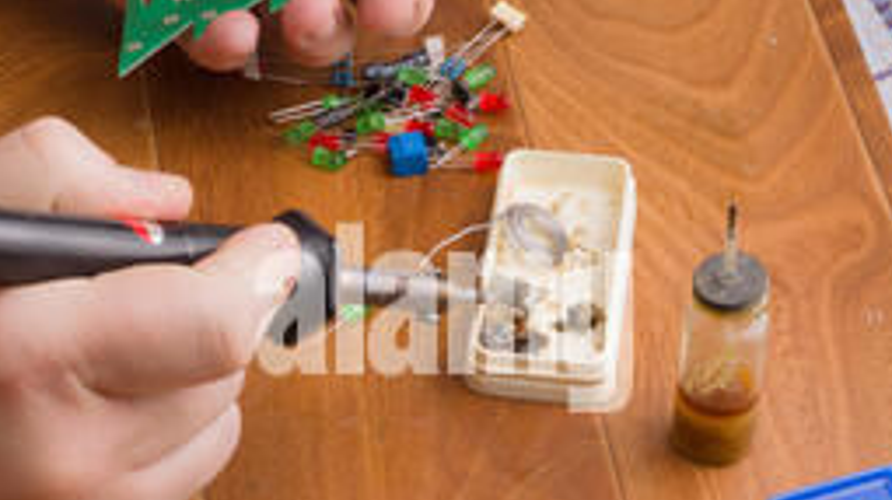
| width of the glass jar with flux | 2.3cm |
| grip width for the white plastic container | 4.2cm |
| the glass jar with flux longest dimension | 6.7cm |
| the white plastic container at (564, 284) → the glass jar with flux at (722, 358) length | 5.9cm |
